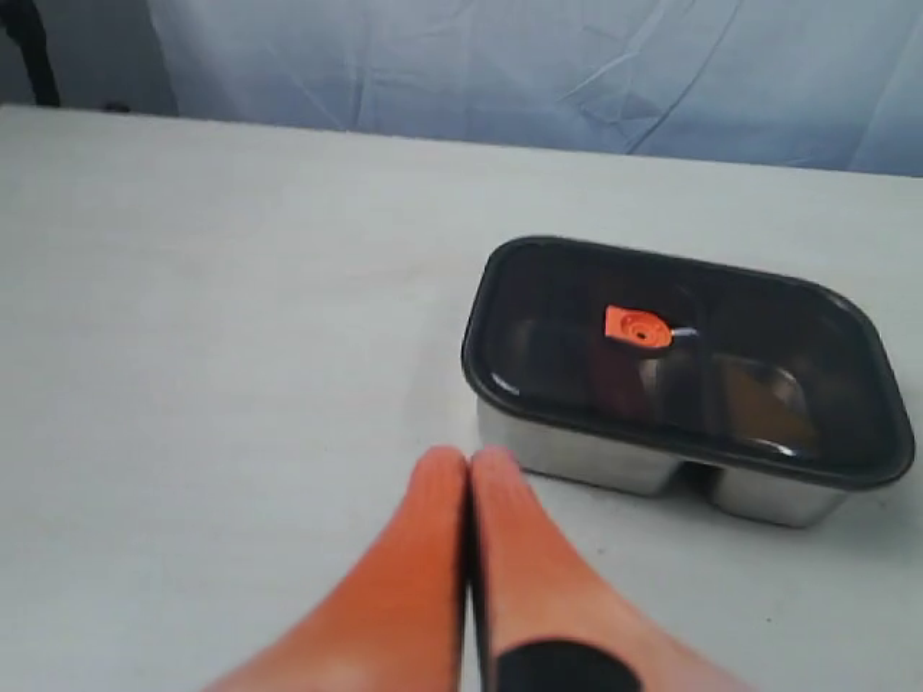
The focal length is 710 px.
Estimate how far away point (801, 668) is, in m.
0.321
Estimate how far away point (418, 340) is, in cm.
46.0
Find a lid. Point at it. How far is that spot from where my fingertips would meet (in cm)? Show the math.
Where the fingertips would meet: at (469, 503), depth ≈ 12.0 cm
Lid: at (679, 362), depth ≈ 36.5 cm
Ahead = object depth - fingertip depth = 36.5 - 12.0 = 24.5 cm
Right of the fingertips ≈ 11.2 cm
Down from the fingertips ≈ -0.7 cm
Distance = √(ahead² + right² + down²) = √(24.5² + 11.2² + (-0.7)²) = 26.9 cm
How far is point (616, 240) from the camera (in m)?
0.565
